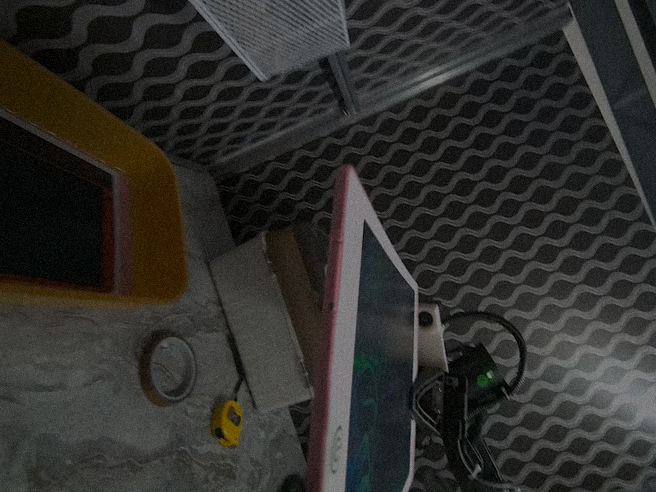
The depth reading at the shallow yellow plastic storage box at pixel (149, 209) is 20 in.
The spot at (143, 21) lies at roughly 17 in from the camera.
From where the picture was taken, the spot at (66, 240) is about 16 in away.
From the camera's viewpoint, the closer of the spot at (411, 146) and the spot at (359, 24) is the spot at (359, 24).
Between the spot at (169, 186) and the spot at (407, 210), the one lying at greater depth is the spot at (407, 210).
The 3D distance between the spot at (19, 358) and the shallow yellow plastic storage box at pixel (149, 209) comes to 9 in.
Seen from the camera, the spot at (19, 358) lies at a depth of 13 in.
